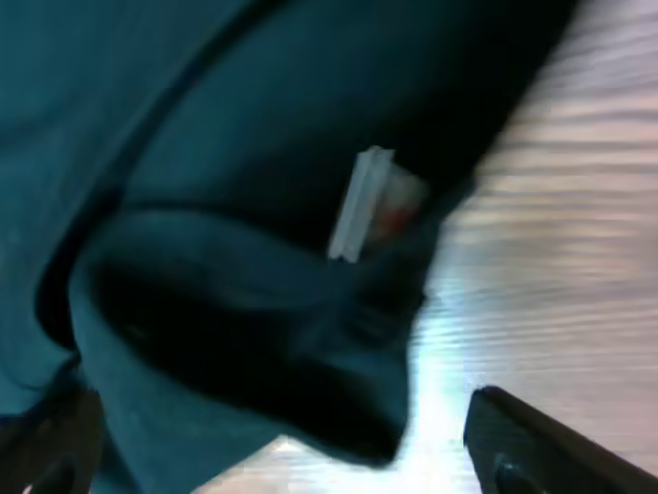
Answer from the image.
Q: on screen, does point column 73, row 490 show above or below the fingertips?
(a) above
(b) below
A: (b)
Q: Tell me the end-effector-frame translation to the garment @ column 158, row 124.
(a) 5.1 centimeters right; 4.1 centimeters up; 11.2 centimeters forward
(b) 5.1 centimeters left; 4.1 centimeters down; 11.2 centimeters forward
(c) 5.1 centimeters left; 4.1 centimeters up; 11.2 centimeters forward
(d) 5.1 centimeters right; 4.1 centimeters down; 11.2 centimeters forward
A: (c)
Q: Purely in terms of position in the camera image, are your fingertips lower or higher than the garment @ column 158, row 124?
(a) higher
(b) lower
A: (b)
